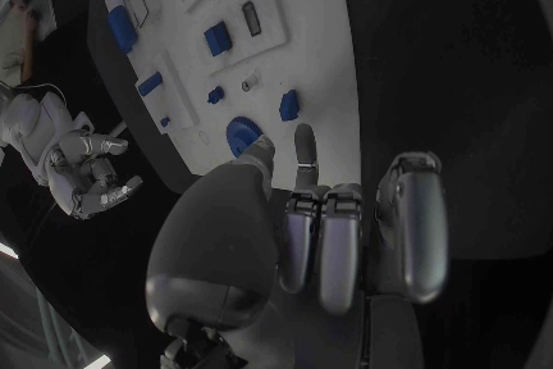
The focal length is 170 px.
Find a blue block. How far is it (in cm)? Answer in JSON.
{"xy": [218, 39], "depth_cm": 13.9}
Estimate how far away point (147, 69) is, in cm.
22.9
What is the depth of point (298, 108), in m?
0.162
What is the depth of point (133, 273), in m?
0.818
